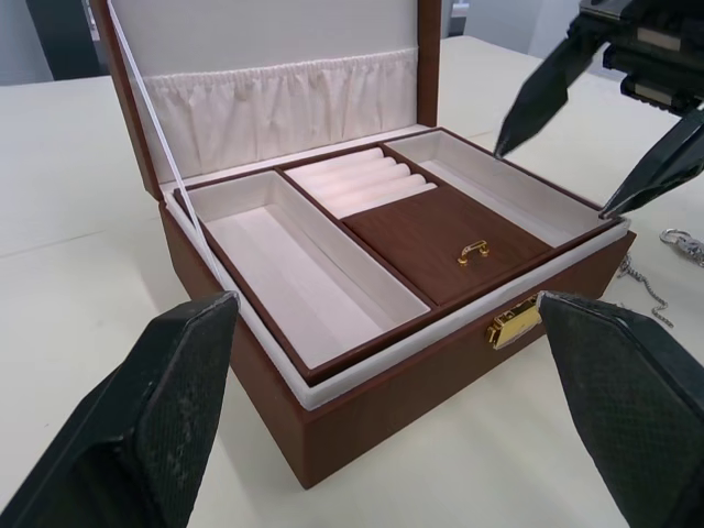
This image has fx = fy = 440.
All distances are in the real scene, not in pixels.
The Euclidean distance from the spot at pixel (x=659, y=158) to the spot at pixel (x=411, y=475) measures 16.2 cm.
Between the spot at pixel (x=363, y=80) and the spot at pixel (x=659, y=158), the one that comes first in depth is the spot at pixel (x=659, y=158).
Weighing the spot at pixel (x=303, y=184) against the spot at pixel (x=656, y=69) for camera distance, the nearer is the spot at pixel (x=656, y=69).
